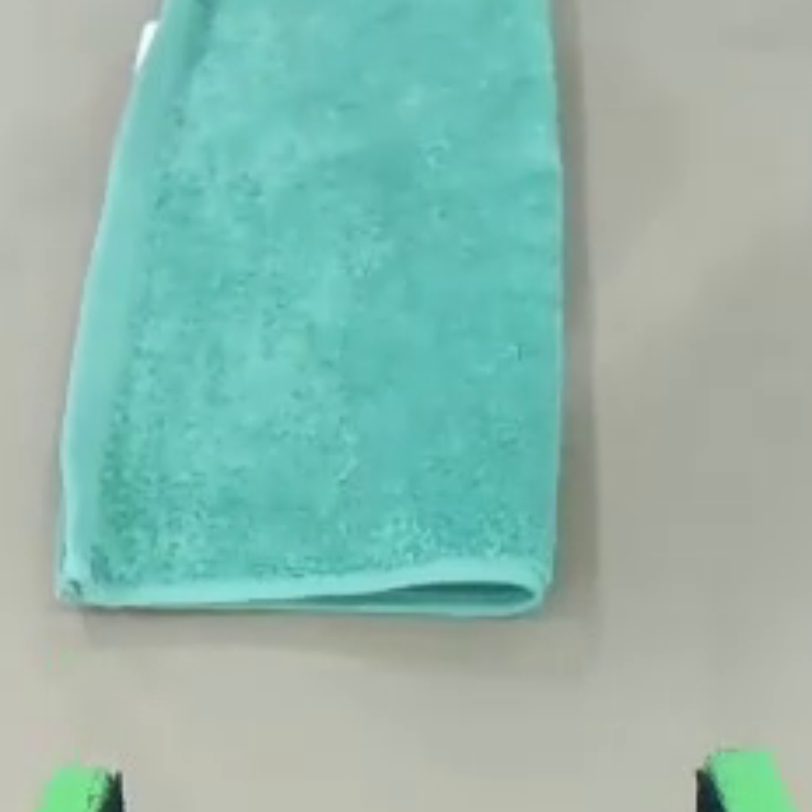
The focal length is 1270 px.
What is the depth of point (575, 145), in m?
0.49
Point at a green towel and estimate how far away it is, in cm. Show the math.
Position in the image: (320, 348)
Edges: (95, 244), (561, 255)
Apparent size = √((561 - 95)² + (255 - 244)²) = 466 px
Real size ≈ 17.3 cm
Depth = focal length · real size / apparent size = 1270 · 17.3 / 466 = 47.1 cm
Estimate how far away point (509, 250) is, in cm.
44.8
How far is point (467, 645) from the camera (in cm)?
39.2
